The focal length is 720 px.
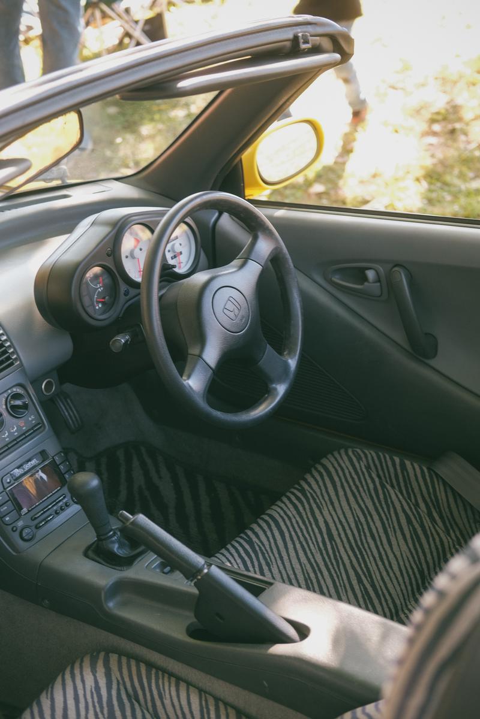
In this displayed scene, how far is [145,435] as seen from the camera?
221cm

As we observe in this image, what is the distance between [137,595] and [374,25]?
12.3 feet

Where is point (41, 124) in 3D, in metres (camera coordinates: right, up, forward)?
(-0.26, 0.31, 0.96)

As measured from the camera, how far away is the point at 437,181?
3398 millimetres

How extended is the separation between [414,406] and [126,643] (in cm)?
92

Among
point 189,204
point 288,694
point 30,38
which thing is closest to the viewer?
point 288,694

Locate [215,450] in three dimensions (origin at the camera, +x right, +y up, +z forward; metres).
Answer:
(-0.07, -0.27, 2.15)

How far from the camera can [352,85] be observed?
3.66 meters

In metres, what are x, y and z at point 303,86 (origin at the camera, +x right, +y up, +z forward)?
(0.15, 0.66, 1.74)

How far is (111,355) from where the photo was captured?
1.71 meters

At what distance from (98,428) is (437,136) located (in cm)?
254

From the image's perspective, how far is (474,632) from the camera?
45cm

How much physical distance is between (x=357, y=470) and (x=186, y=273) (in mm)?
635

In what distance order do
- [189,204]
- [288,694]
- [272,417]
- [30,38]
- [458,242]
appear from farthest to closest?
1. [30,38]
2. [272,417]
3. [458,242]
4. [189,204]
5. [288,694]

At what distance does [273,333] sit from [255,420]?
52cm

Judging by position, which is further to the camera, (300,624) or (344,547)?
(344,547)

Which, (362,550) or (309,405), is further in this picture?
(309,405)

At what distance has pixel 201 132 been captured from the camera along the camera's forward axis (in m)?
1.86

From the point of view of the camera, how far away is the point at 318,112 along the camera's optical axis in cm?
336

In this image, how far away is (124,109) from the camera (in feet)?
8.75

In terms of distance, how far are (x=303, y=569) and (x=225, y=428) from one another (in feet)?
1.20

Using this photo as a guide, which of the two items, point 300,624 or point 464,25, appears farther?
point 464,25

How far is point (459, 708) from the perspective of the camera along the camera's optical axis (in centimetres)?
46
